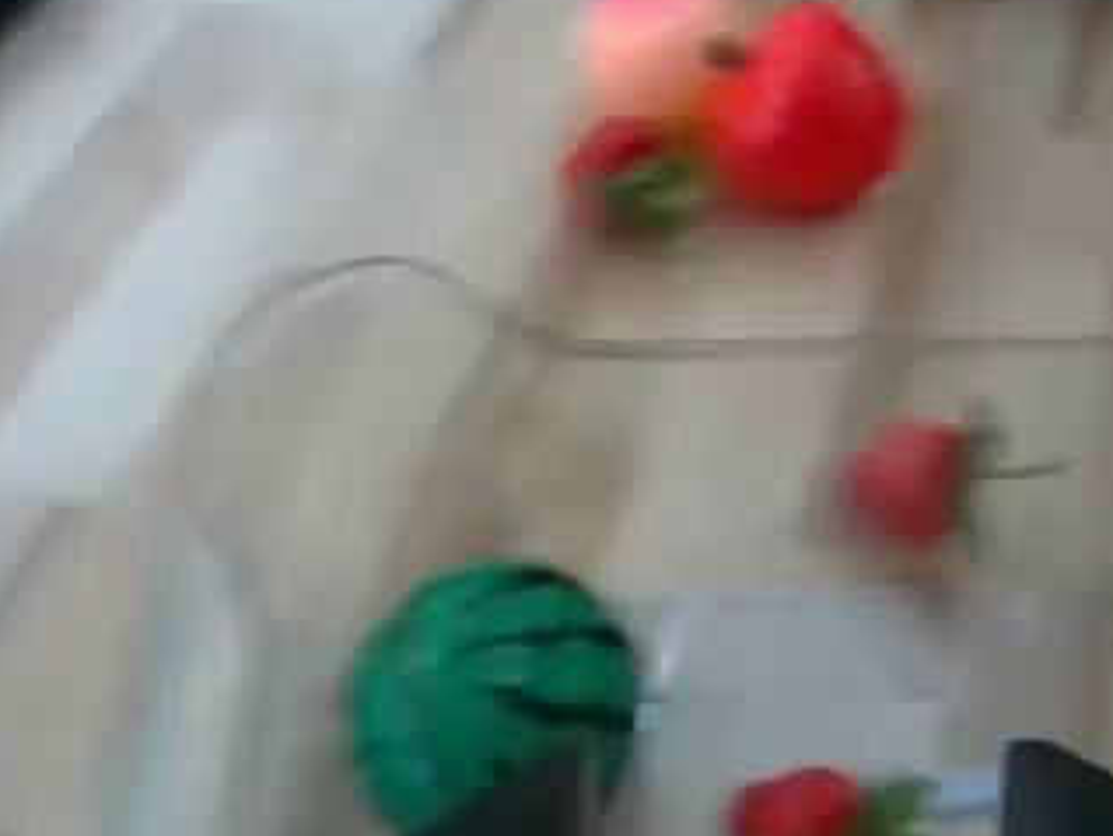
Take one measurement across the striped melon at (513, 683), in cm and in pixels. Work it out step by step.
Real span ≈ 5.5 cm
Edge pixels: (349, 713), (635, 661)
Span in the image = √((635 - 349)² + (713 - 661)²) = 291 px
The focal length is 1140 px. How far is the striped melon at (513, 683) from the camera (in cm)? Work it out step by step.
Depth = focal length × real span / span in the image = 1140 × 5.5 / 291 = 21.5 cm
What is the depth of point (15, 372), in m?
0.32
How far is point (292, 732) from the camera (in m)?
0.27
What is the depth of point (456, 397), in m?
0.32
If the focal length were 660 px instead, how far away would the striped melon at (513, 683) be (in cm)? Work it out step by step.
Depth = focal length × real span / span in the image = 660 × 5.5 / 291 = 12.5 cm
